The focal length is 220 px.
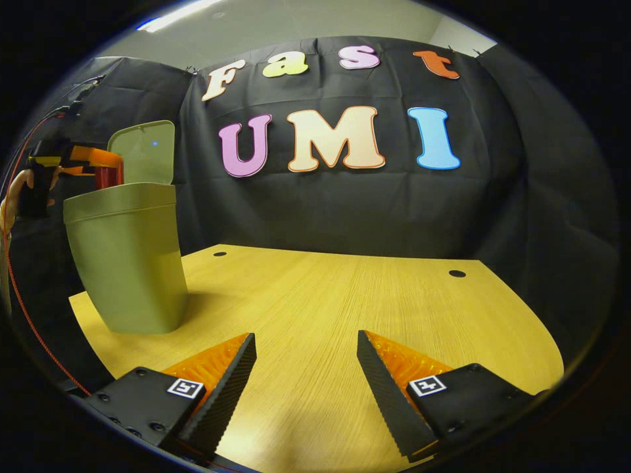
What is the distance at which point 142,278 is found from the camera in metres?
0.241

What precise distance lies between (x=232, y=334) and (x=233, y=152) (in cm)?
86.0

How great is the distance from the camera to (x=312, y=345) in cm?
27.4

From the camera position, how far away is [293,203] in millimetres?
801

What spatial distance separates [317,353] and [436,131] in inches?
31.05

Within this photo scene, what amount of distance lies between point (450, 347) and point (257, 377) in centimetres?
27.7

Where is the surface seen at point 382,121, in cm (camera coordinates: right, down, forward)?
(23.7, -46.2, 63.1)

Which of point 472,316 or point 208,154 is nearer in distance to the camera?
point 472,316

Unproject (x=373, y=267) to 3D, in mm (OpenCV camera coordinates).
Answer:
(173, 101, 617)

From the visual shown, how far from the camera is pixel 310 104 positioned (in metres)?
0.702

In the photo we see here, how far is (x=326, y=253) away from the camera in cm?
77.4

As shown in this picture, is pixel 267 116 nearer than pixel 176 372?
No

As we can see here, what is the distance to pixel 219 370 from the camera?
81 millimetres

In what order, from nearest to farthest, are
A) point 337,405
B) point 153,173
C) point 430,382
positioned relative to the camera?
point 430,382 → point 337,405 → point 153,173

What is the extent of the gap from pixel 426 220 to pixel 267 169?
24.59 inches

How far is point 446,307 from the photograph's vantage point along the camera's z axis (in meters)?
0.353

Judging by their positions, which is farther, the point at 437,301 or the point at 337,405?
the point at 437,301

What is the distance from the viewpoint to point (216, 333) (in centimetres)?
29.0

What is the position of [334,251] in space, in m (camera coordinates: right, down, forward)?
(0.070, 0.062, 0.788)

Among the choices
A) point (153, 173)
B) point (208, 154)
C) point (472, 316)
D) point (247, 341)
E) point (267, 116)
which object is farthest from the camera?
point (208, 154)

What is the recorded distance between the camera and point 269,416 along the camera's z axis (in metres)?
0.139

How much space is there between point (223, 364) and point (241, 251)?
78.3 centimetres

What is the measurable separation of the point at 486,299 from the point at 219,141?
120.3cm
